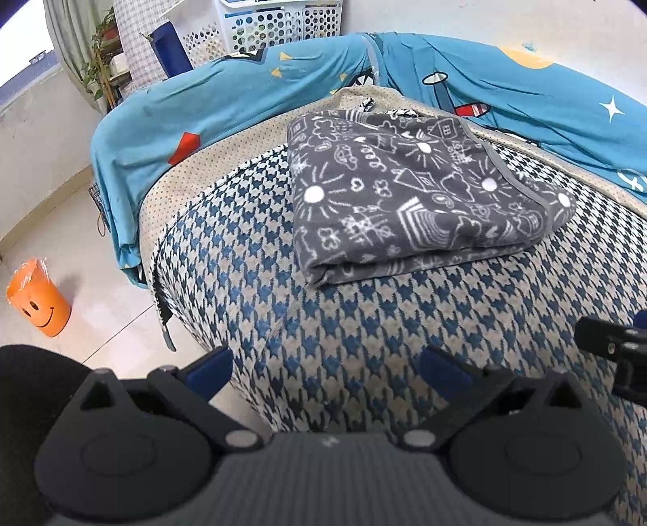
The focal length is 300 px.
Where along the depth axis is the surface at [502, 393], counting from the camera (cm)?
7.3 cm
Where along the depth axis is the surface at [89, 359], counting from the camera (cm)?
66.8 cm
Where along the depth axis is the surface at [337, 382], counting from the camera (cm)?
21.3 cm
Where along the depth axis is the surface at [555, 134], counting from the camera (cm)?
37.2 cm
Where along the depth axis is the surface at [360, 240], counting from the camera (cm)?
21.5 cm
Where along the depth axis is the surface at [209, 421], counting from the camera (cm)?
6.3 cm
